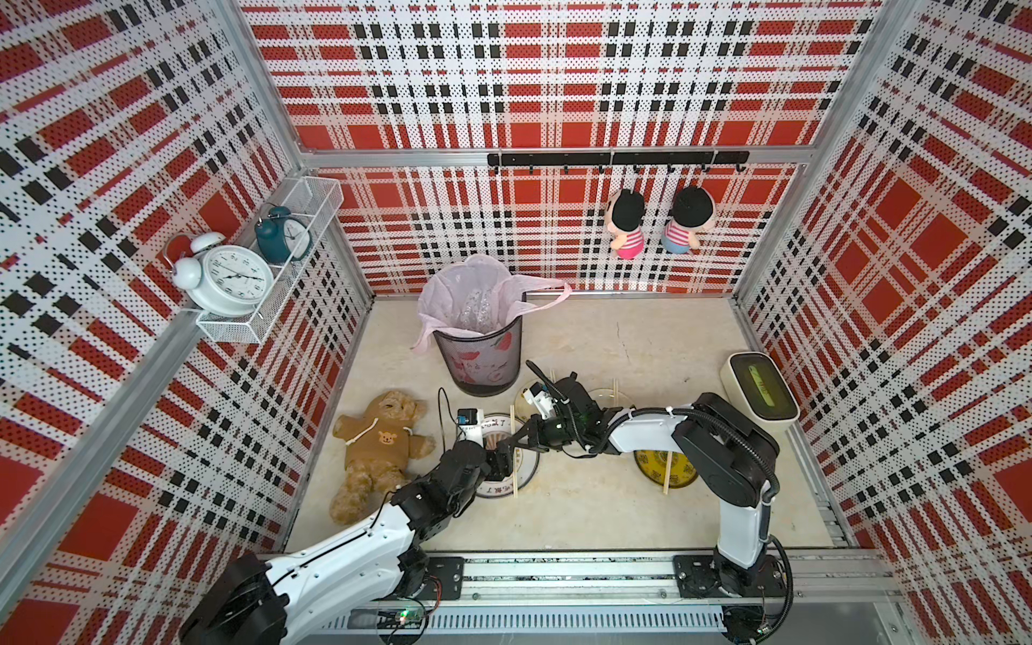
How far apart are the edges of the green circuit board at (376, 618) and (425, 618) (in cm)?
11.2
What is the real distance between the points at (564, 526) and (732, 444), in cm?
43.4
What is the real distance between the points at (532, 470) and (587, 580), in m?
0.23
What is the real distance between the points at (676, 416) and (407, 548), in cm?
44.1
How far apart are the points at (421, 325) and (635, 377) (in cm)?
56.9
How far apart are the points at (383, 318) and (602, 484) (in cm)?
81.4
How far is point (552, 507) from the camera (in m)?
0.84
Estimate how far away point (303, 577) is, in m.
0.46
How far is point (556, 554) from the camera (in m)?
0.79
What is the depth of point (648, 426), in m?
0.60
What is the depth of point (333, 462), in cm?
90.1
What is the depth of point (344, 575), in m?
0.50
